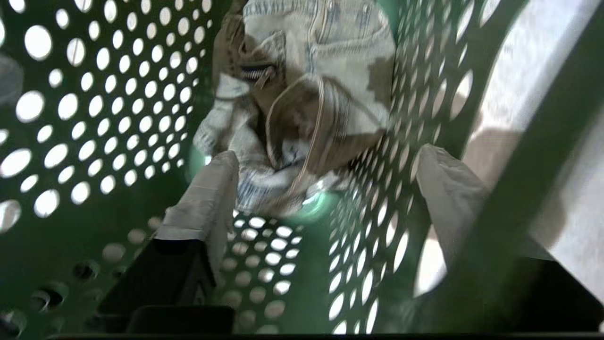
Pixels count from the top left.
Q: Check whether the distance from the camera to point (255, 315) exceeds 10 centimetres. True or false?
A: true
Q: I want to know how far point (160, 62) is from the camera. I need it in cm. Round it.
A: 31
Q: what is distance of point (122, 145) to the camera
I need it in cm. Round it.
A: 27
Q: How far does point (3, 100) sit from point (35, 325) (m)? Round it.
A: 0.13
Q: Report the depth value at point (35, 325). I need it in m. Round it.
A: 0.18
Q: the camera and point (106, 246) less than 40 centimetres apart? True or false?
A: true
